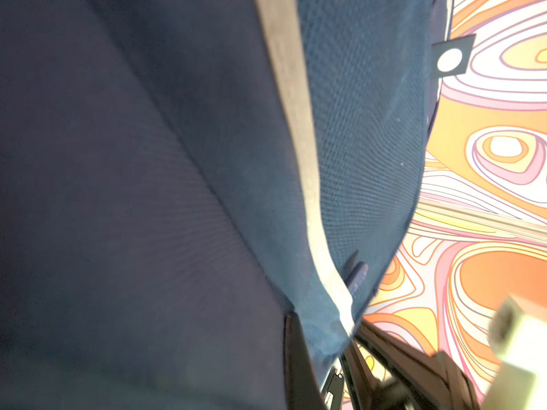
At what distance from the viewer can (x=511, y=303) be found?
0.475 feet

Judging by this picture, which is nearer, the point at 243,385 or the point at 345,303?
the point at 243,385

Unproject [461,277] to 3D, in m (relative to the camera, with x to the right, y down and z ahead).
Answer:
(0.525, 0.191, 0.668)

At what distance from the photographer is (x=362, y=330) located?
7.28 inches

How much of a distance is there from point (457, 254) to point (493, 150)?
30.2cm

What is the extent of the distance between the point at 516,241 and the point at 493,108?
0.403 meters

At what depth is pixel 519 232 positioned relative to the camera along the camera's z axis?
66.2 centimetres

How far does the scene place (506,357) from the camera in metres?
0.135

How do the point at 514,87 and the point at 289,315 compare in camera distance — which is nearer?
the point at 289,315

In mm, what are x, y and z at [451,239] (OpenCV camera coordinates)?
(542, 99, 726)

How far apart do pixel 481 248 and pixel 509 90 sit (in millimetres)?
435

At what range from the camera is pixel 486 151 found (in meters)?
0.546

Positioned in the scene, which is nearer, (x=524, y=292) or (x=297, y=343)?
(x=297, y=343)

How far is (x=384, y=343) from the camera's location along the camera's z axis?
18.0cm

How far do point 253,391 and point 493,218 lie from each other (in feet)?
2.978

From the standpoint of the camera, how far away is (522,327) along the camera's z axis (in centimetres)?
13.2

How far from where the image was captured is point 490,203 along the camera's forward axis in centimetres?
66.8

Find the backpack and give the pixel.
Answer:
[112, 177]
